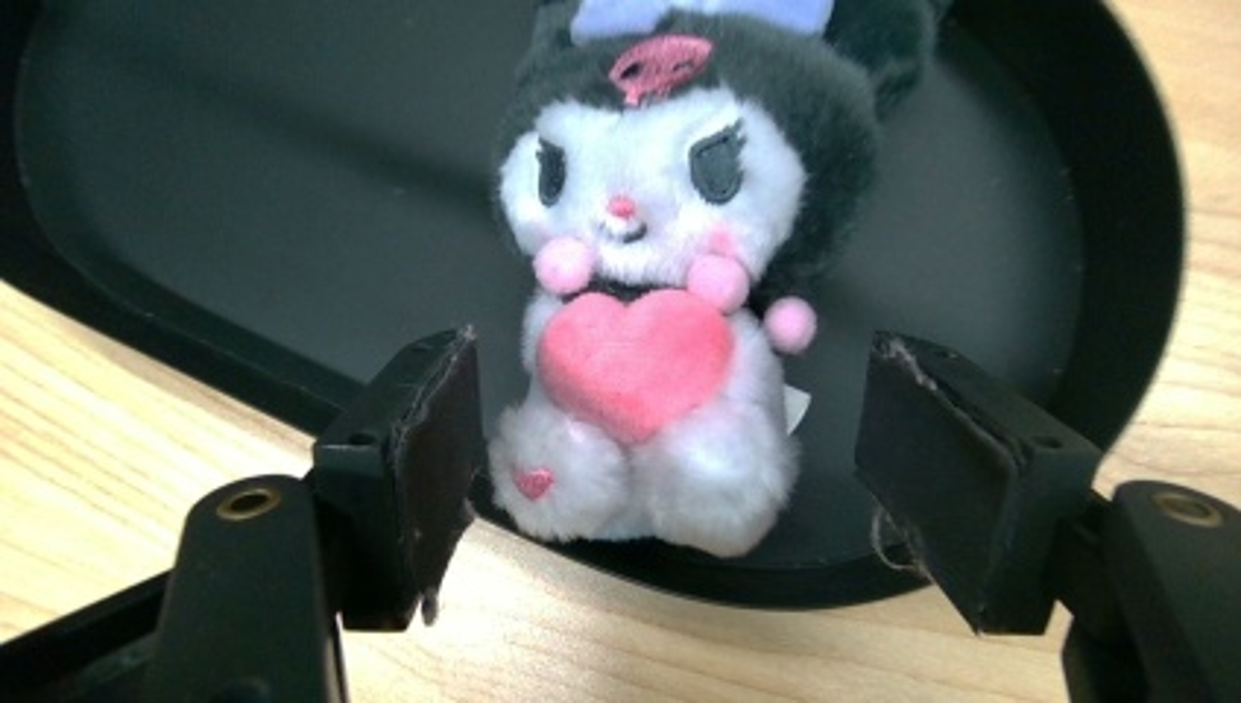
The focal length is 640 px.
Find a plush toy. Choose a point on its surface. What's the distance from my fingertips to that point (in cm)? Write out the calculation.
Where the fingertips would meet: at (669, 388), depth ≈ 11.2 cm
Plush toy: at (692, 127), depth ≈ 10.3 cm
Ahead = object depth − fingertip depth = 10.3 − 11.2 = -0.9 cm
Right of the fingertips ≈ 0.3 cm
Down from the fingertips ≈ -4.3 cm
Distance = √(ahead² + right² + down²) = √((-0.9)² + 0.3² + (-4.3)²) = 4.4 cm
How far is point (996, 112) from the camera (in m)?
0.148
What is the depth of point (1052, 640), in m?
0.130
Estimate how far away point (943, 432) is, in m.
0.079
